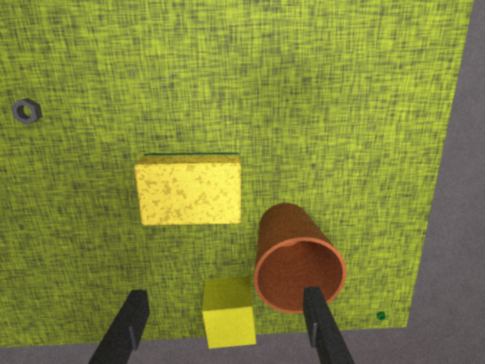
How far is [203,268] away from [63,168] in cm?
17.5

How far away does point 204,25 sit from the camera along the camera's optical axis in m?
0.271

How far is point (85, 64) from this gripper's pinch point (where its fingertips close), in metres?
0.237

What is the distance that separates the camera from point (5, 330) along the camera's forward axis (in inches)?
15.21

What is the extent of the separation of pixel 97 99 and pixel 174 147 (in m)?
0.078

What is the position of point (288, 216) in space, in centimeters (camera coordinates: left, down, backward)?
(-4.2, 3.1, -29.9)

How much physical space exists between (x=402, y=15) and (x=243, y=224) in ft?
0.779

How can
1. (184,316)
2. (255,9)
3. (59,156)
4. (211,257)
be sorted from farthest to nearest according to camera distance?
(184,316) → (211,257) → (59,156) → (255,9)

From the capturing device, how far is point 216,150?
312 mm

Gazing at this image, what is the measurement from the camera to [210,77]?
0.940 ft

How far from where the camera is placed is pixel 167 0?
263 millimetres

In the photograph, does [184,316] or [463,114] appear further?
[463,114]

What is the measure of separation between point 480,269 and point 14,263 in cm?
135.7

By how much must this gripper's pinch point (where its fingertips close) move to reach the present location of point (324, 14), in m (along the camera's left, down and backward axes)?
(-0.076, -0.193, -0.120)

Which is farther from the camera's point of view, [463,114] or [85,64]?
[463,114]

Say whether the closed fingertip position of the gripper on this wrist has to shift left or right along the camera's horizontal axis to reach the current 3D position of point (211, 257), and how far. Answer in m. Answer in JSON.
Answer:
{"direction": "left", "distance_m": 0.027}

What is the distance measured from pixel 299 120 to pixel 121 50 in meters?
0.167

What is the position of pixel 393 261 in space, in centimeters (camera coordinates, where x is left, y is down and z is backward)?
(-17.0, 8.9, -36.7)

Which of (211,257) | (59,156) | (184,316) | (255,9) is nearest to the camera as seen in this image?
(255,9)

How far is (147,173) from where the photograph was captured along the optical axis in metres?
0.281

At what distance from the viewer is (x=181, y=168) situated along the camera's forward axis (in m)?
0.281

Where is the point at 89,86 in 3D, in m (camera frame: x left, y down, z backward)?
(0.134, -0.084, -0.286)

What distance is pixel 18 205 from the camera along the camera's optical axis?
1.072 ft

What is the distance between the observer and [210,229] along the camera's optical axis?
0.344 metres

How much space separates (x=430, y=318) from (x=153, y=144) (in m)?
1.323

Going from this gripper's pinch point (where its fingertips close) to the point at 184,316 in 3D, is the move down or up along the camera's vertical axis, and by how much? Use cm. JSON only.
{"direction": "down", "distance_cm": 10.4}
